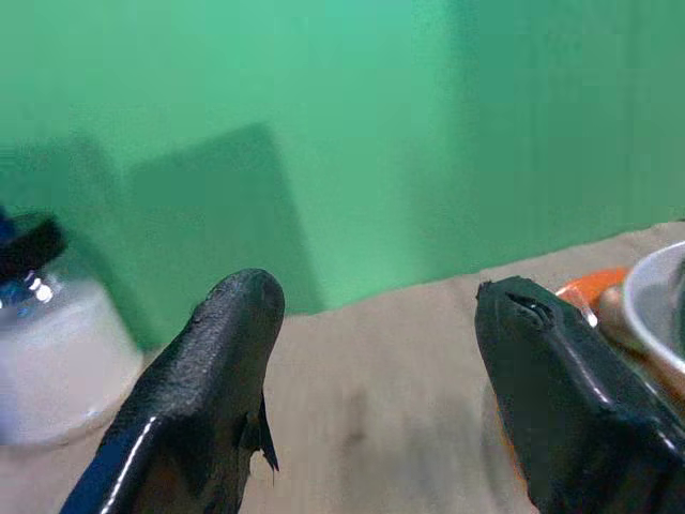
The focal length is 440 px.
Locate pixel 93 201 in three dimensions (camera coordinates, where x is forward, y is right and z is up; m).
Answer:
(0.362, -0.212, 0.049)

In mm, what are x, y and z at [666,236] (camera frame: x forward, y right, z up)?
(411, 302, 24)

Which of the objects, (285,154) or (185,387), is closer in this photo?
(185,387)

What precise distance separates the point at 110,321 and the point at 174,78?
0.206m

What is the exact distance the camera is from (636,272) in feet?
0.853

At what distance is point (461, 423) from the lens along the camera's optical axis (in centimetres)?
27.4

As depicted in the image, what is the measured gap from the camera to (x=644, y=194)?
1.340 feet

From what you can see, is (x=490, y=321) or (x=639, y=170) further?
(x=639, y=170)

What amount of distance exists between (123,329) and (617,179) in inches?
18.46

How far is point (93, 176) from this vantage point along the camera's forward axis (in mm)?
354

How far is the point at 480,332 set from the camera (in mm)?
100

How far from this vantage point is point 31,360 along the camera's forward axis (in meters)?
0.313

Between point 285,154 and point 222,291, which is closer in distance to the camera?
point 222,291

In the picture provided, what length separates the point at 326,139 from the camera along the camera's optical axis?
36.0cm

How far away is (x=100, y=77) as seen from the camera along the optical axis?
0.325 meters

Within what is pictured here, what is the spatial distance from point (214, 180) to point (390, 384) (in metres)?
0.218

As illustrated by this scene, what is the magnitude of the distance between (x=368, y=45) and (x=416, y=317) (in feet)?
0.738

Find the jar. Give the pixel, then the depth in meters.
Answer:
(55, 353), 0.322 meters
